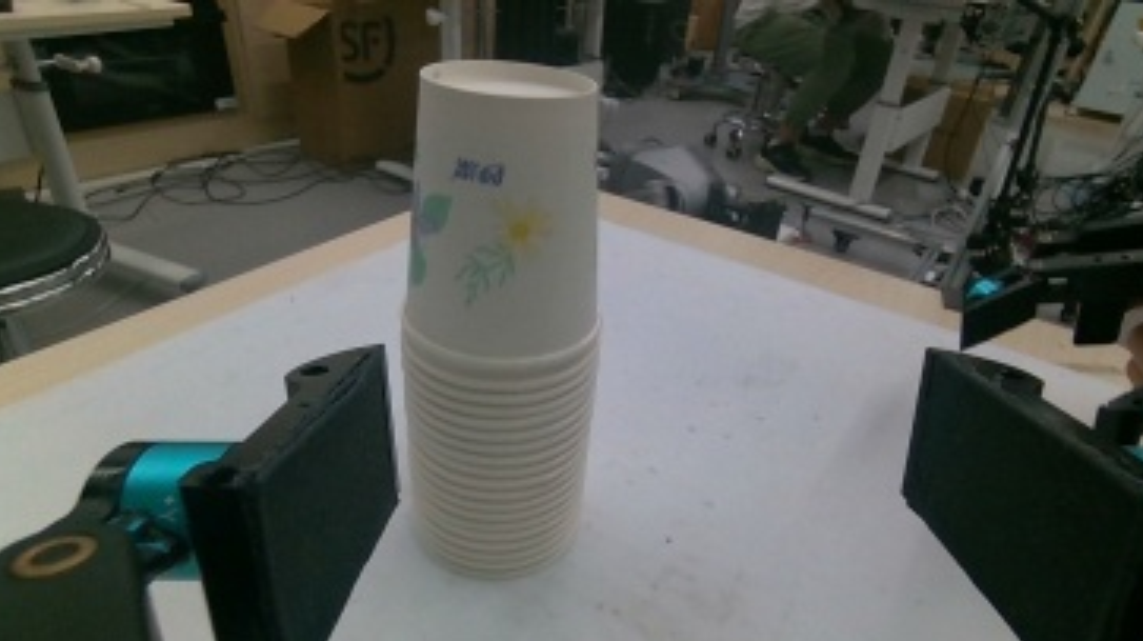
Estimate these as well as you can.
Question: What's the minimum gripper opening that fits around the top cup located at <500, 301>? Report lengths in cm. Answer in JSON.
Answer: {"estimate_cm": 5.5}

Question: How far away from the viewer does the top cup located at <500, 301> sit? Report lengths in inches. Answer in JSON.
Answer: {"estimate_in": 8.3}

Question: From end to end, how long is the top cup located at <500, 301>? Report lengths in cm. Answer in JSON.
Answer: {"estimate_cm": 8.9}

